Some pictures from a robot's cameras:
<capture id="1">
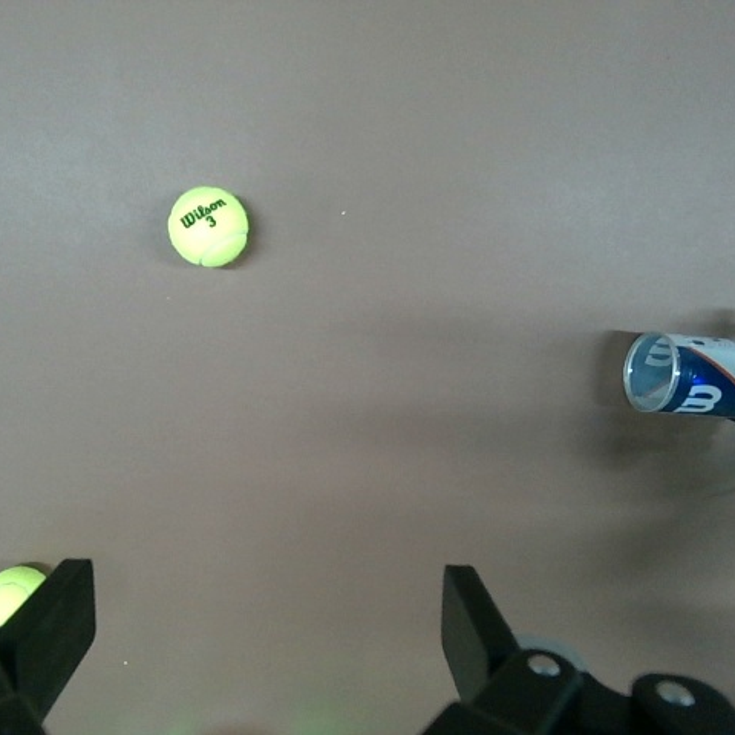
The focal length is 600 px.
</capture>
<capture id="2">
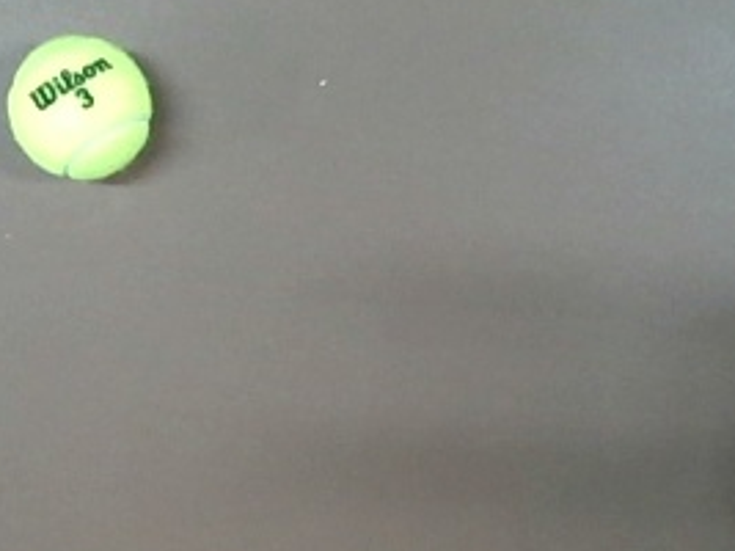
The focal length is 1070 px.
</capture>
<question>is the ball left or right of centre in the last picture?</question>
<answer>left</answer>
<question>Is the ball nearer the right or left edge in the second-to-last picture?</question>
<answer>left</answer>
